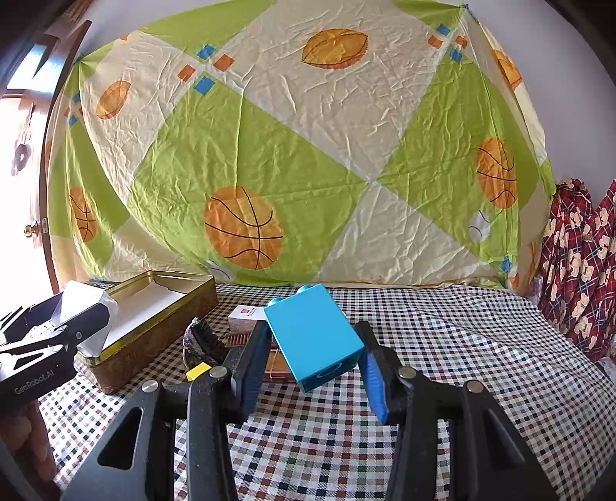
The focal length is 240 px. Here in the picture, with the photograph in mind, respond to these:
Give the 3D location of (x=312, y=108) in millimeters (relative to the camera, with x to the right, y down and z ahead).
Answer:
(4, -287, 365)

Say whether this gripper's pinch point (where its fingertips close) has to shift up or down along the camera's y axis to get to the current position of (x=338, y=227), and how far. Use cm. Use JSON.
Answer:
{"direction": "up", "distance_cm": 10.4}

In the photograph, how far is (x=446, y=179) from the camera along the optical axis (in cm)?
38.9

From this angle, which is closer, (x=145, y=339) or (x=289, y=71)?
(x=145, y=339)

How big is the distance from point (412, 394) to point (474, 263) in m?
0.49

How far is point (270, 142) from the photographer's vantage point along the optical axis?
384 millimetres

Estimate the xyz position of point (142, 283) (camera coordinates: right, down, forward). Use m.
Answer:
(-0.373, 0.041, 0.427)

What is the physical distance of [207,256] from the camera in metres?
0.45

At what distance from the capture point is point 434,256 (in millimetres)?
430

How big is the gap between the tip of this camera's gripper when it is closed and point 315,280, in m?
0.34

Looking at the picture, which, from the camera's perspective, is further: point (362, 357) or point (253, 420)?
point (253, 420)

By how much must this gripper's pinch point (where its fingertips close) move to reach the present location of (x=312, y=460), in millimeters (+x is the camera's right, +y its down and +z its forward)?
(0, 116, 9)

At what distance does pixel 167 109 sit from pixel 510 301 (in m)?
0.81

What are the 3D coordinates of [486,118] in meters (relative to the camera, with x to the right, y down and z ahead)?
(0.392, -0.328, 0.342)

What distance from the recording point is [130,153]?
1.240ft

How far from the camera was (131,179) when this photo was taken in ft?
1.30

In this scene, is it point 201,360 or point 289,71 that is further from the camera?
point 289,71

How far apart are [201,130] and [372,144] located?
33.1cm

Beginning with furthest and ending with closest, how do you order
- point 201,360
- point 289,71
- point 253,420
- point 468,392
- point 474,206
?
point 474,206, point 289,71, point 201,360, point 253,420, point 468,392

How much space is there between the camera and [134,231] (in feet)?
1.51

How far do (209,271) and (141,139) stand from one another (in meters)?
0.35

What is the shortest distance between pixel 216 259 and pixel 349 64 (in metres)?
0.48

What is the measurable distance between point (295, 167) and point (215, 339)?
313 millimetres

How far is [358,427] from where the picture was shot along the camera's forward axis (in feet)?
0.56

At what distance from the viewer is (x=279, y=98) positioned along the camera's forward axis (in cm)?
35.9

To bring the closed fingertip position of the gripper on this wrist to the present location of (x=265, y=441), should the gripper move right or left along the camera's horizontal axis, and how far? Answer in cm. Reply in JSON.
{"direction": "left", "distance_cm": 3.9}

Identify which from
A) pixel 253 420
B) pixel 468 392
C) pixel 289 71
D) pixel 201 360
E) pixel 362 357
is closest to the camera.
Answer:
pixel 468 392
